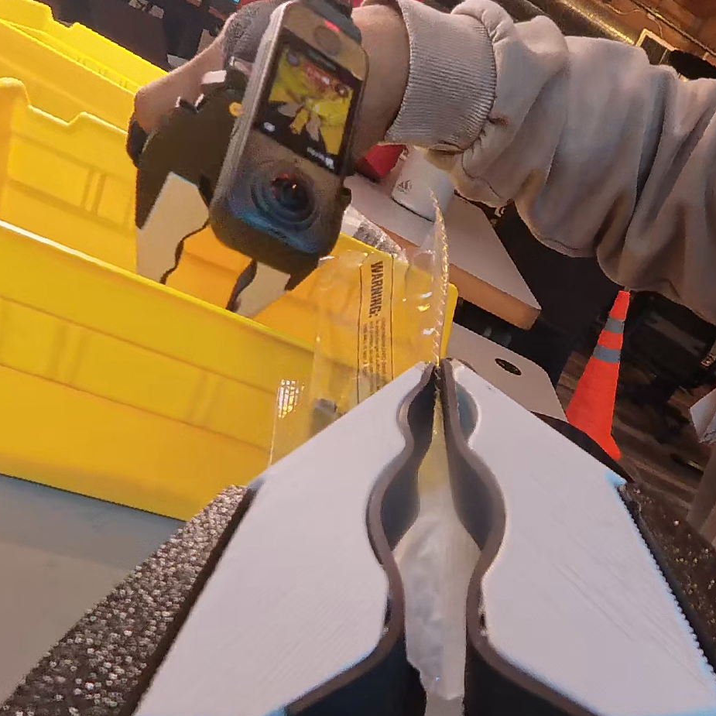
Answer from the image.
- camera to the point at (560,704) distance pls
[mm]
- 59 millimeters
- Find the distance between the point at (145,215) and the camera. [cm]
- 34.3 centimeters
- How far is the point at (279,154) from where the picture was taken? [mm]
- 253 millimeters
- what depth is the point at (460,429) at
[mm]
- 113 millimeters
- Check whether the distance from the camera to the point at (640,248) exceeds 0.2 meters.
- yes
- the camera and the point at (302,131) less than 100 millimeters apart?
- no
